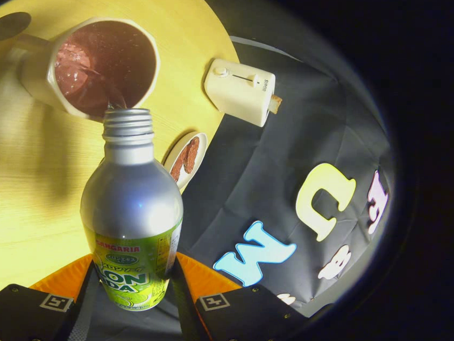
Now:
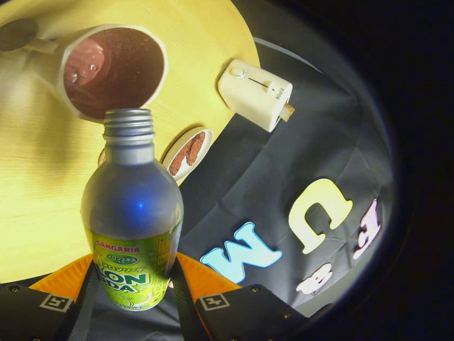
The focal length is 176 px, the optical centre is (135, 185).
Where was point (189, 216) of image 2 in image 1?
[194, 223]
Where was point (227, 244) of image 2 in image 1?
[238, 246]
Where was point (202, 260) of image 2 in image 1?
[215, 266]
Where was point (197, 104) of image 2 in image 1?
[187, 108]
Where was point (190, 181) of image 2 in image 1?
[191, 189]
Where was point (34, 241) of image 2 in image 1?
[40, 267]
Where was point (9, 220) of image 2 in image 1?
[11, 247]
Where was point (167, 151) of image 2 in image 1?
[165, 159]
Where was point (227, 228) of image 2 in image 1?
[235, 230]
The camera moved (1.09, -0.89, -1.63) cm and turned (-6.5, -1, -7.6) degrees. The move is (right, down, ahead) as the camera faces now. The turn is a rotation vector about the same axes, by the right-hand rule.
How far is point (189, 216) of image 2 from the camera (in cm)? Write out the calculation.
In image 1: (194, 223)
Lens distortion: too large to triangulate
Depth by eye: about 73.5 cm
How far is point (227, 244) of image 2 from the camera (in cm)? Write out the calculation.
In image 1: (238, 246)
Lens distortion: too large to triangulate
Depth by eye: about 64.4 cm
